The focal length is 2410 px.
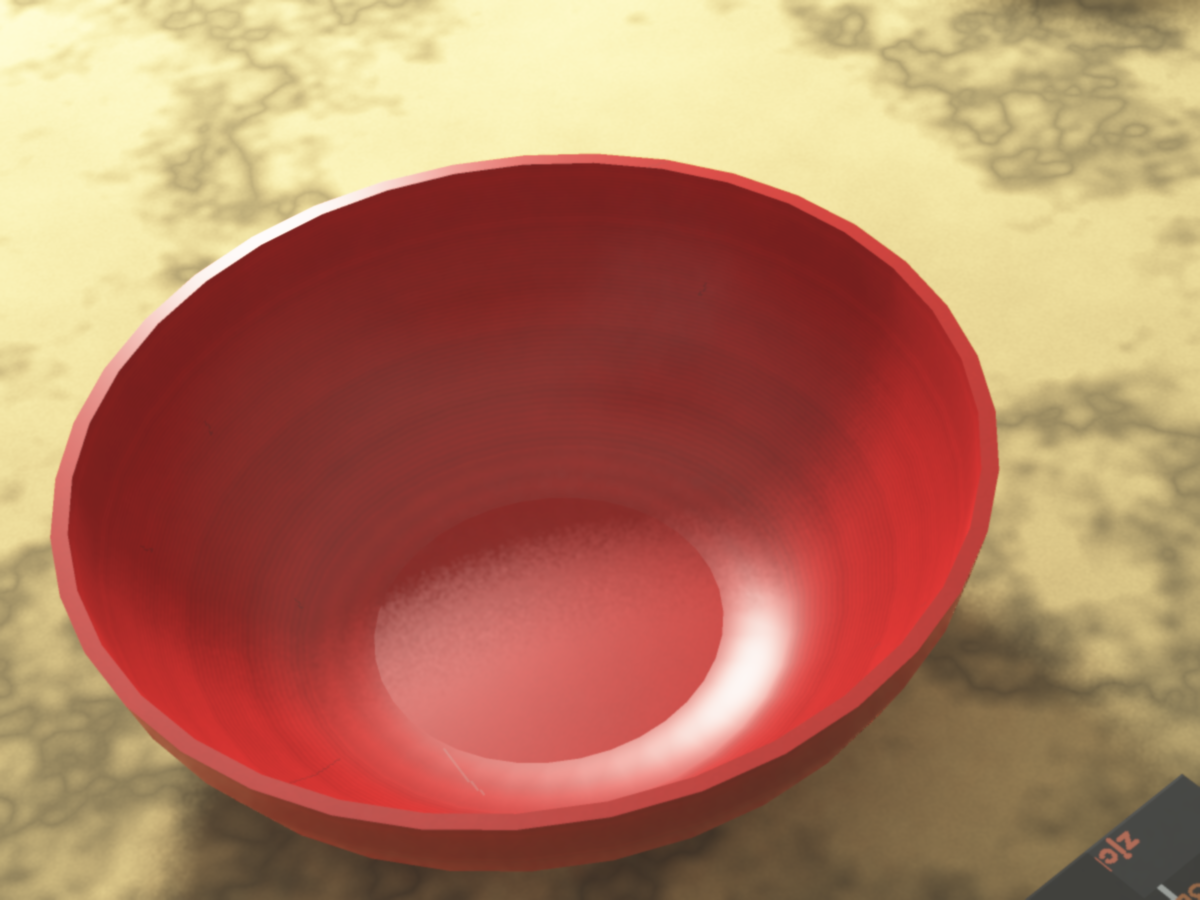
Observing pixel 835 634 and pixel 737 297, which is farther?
pixel 737 297

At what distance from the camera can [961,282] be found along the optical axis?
1.693ft

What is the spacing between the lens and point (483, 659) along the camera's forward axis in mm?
446

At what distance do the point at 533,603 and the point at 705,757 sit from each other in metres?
0.05

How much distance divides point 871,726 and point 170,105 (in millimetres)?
256

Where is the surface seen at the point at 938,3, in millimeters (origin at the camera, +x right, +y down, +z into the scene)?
(83, -110, 590)

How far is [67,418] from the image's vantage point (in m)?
0.51

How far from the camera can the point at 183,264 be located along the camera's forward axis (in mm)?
543

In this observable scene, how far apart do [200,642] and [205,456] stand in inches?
1.61

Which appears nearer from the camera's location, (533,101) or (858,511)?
(858,511)

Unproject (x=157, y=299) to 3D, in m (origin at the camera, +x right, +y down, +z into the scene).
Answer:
(-0.098, -0.033, 0.535)

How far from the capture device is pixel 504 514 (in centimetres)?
47.3

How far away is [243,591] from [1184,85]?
25.5 cm

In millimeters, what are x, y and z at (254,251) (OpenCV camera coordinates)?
(-67, -38, 464)

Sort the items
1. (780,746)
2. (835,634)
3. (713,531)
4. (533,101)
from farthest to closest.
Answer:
(533,101) → (713,531) → (835,634) → (780,746)

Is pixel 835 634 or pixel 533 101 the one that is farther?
pixel 533 101

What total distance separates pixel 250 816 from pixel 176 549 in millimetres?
52

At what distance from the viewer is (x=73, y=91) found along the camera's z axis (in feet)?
1.95

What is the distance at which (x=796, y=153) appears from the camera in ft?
1.81

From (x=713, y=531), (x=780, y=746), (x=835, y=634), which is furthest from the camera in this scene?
(x=713, y=531)

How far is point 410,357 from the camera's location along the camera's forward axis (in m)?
0.48

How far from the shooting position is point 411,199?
475 millimetres

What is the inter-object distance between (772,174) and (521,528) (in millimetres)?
123
